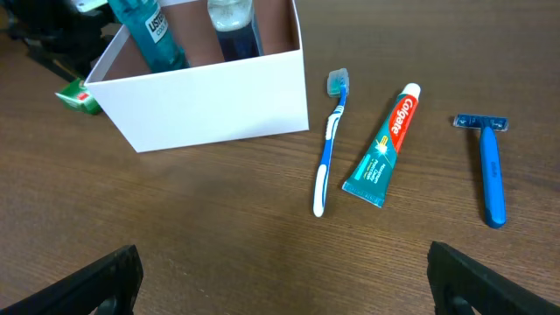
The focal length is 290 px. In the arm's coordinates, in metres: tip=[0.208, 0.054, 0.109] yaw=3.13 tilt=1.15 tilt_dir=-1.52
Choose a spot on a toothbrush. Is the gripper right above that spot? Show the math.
Toothbrush: pixel (339, 80)
Where the gripper would land: below the image
Gap right in the image ≈ 0.056 m
Gap up in the image ≈ 0.243 m
Image right, in the arm's axes = (cos(yaw), sin(yaw)) = (cos(3.13), sin(3.13)) = (-1.000, 0.012)
Image up, in the arm's axes = (-sin(yaw), cos(yaw)) = (-0.012, -1.000)
Move = gap right · image right + gap up · image up = 0.056 · (-1.000, 0.012) + 0.243 · (-0.012, -1.000) = (-0.059, -0.242) m
Target = tip + move = (0.208, 0.054) + (-0.059, -0.242) = (0.149, -0.188) m
Distance to move = √((-0.059)² + (-0.242)²) = 0.249 m
Lined up (within 0.02 m)? 0.249 ≥ 0.02, so no
